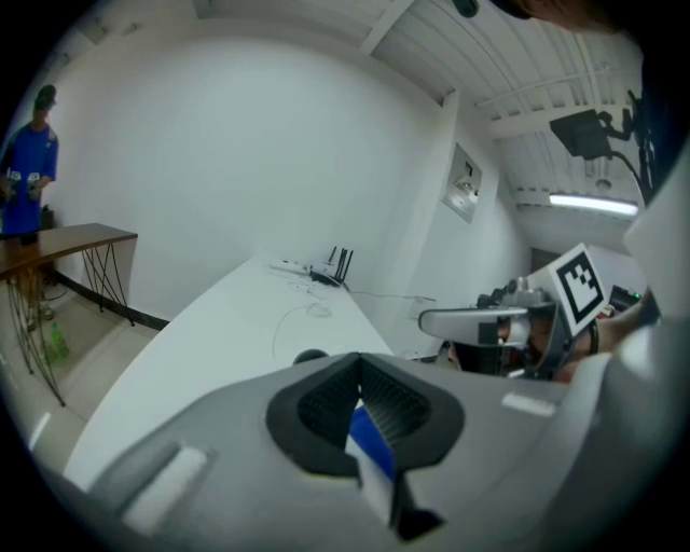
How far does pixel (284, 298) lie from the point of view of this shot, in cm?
58.1 centimeters or so.

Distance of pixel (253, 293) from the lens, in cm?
53.0 centimeters or so.

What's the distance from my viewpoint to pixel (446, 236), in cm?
Close to 116.4 centimeters.

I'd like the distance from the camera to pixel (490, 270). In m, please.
1.615 meters, roughly.

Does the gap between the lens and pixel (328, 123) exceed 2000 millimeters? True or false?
false

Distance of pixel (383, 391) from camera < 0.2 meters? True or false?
true

